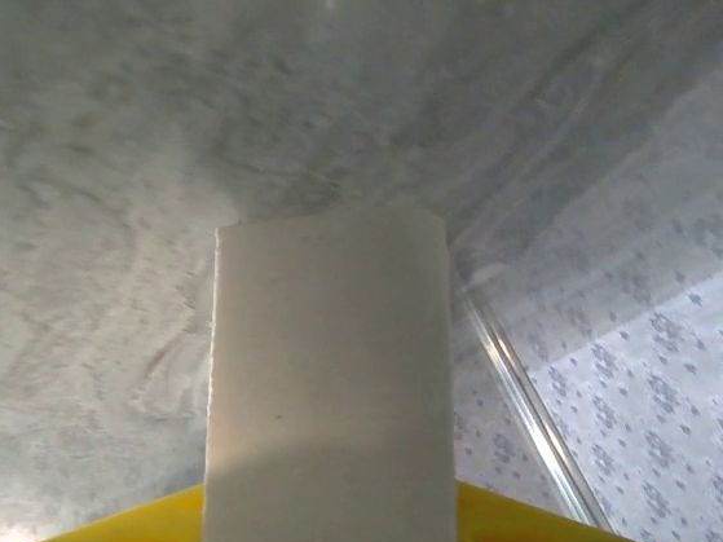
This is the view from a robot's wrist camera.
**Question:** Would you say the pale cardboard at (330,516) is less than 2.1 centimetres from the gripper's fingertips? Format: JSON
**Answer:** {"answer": false}

